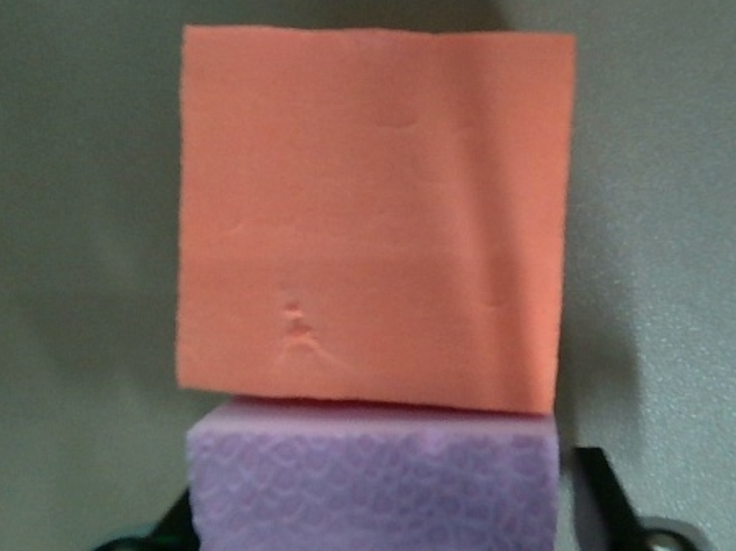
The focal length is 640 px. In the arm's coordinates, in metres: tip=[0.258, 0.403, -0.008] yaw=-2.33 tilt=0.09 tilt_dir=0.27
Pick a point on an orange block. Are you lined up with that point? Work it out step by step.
Orange block: at (376, 215)
Spot straight below the gripper: (411, 464)
Offset right in the image ≈ 0.004 m
Offset up in the image ≈ 0.067 m
Image right, in the arm's axes = (cos(yaw), sin(yaw)) = (cos(-2.33), sin(-2.33)) = (-0.688, -0.725)
Image up, in the arm's axes = (-sin(yaw), cos(yaw)) = (0.725, -0.688)
Move = offset right × image right + offset up × image up = 0.004 × (-0.688, -0.725) + 0.067 × (0.725, -0.688) = (0.046, -0.049) m
Goal = tip + move = (0.258, 0.403) + (0.046, -0.049) = (0.304, 0.354) m
Distance to move = √(0.046² + (-0.049)²) = 0.067 m
Lined up (within 0.02 m)? 0.067 ≥ 0.02, so no
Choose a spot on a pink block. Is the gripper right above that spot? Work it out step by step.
Pink block: at (376, 510)
Spot straight below the gripper: (411, 464)
Offset right in the image ≈ 0.003 m
Offset up in the image ≈ 0.020 m (measured parallel to the ground, though from here the point appears below the landing spot)
Image right, in the arm's axes = (cos(yaw), sin(yaw)) = (cos(-2.33), sin(-2.33)) = (-0.688, -0.725)
Image up, in the arm's axes = (-sin(yaw), cos(yaw)) = (0.725, -0.688)
Move = offset right × image right + offset up × image up = 0.003 × (-0.688, -0.725) + 0.020 × (0.725, -0.688) = (0.012, -0.016) m
Goal = tip + move = (0.258, 0.403) + (0.012, -0.016) = (0.270, 0.387) m
Distance to move = √(0.012² + (-0.016)²) = 0.02000 m
Lined up (within 0.02 m)? 0.02000 ≥ 0.02, so no
